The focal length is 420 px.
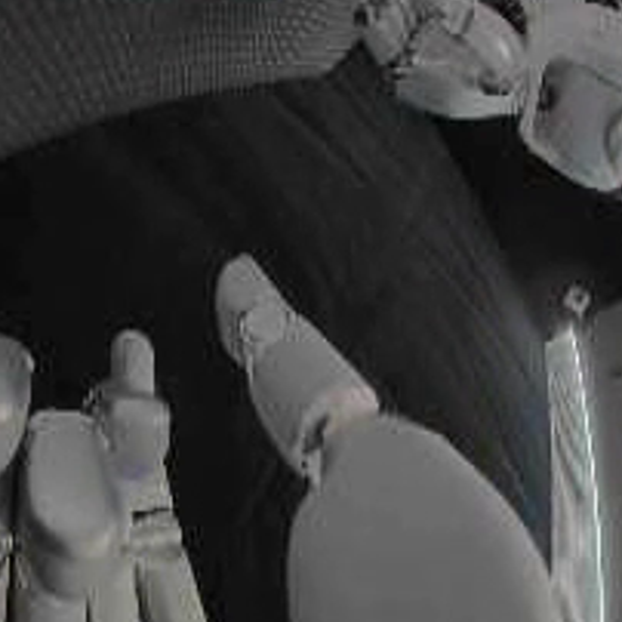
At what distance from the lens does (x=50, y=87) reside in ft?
0.741

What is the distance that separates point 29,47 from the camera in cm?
18.5

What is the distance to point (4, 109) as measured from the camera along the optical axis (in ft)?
0.651

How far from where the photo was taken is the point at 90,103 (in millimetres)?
278

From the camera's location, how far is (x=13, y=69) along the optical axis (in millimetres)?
185

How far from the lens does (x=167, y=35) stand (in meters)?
0.298

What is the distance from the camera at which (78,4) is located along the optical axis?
0.195 m

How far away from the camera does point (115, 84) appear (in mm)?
289
